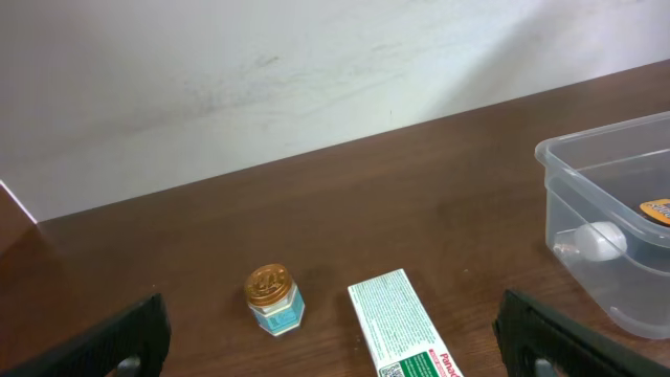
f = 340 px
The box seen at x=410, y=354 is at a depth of 221 millimeters.
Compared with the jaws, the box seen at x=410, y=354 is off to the right.
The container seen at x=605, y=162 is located 296 millimeters from the end effector's fingertips.
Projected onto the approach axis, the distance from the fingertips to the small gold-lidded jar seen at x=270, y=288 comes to 144 millimeters.
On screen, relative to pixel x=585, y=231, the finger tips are lower.
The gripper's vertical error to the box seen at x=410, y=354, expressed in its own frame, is 122 millimeters down.
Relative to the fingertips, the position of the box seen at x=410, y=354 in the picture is lower.
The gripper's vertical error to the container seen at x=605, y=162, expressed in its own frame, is 31 millimeters down.
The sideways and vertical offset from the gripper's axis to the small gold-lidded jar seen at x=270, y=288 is 53 millimeters to the left and 124 millimeters down.
